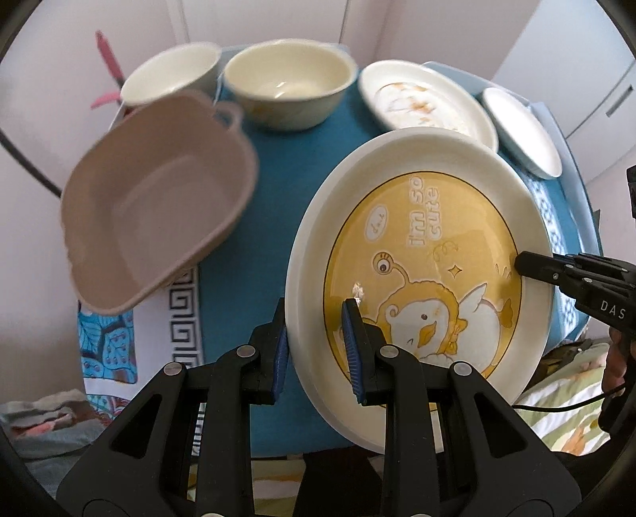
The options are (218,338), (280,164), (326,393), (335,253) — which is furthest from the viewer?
(280,164)

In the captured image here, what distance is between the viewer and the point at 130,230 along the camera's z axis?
0.190 meters

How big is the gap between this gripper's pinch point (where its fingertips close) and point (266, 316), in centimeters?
7.1

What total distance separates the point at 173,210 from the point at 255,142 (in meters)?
0.111

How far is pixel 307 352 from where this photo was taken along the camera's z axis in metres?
0.096

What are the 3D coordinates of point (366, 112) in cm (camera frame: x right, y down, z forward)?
(6.2, -17.2, 26.6)

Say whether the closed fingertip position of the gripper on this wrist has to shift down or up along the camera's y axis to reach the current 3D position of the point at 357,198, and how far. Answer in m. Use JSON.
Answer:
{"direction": "up", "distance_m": 0.062}

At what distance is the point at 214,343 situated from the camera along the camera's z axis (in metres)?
0.173

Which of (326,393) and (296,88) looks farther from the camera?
(296,88)

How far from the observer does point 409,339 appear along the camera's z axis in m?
0.131

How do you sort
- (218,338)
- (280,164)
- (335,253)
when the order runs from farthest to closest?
(280,164) > (218,338) > (335,253)

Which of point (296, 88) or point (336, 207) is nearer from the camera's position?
point (336, 207)

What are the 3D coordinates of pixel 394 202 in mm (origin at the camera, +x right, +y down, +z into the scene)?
(46, -28, 138)

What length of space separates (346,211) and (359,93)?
0.243 m

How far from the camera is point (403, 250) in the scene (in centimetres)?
13.9

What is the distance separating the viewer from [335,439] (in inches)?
6.00

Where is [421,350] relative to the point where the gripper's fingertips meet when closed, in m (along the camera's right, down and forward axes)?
(0.065, 0.027, 0.000)

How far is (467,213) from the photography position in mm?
143

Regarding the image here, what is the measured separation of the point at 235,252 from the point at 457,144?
0.186 meters

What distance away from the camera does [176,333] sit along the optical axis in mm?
171

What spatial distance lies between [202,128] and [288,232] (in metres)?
0.132

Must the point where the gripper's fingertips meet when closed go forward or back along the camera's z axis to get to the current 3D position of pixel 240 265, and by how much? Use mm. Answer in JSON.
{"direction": "forward", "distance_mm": 68}

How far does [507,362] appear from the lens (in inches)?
4.98

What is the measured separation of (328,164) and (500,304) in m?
0.202

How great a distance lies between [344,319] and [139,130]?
0.254 m

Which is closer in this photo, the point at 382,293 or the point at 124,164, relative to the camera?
the point at 382,293

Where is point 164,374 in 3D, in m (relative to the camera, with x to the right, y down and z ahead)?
(-0.050, 0.041, 0.061)
